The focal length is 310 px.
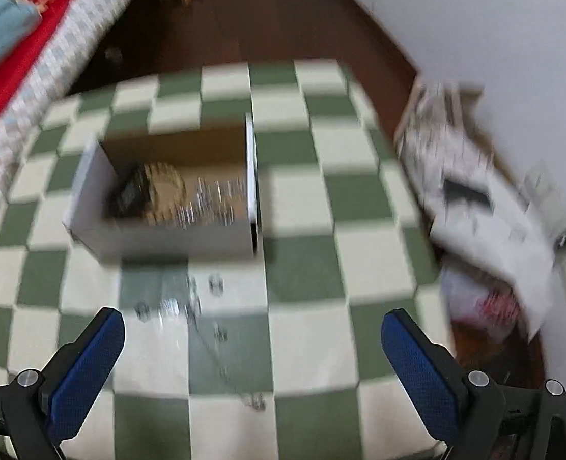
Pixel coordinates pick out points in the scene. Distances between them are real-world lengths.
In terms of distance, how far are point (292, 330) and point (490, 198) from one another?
0.677 metres

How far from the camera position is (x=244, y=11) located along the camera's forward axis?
60.40 inches

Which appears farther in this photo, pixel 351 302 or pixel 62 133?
pixel 62 133

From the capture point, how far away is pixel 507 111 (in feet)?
2.263

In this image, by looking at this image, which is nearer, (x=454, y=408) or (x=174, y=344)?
(x=454, y=408)

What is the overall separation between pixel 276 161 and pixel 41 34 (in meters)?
0.804

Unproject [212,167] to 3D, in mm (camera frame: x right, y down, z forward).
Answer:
(-84, -75, 364)

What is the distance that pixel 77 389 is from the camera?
0.065 metres

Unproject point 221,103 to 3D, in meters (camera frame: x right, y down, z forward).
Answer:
(-0.087, -0.186, 0.427)

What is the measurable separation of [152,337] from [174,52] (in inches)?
57.81

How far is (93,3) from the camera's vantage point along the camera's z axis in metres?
0.705

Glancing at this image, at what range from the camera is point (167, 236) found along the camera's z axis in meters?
0.270

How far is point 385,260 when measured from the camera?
0.317 m

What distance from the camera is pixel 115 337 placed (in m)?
0.093

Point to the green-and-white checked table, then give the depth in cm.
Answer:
(305,202), 34.7 cm

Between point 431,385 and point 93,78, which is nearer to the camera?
point 431,385

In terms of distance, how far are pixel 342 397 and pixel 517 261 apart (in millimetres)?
513

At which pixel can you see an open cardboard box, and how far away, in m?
(86, 202), 0.279 m

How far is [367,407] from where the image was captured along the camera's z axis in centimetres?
24.6
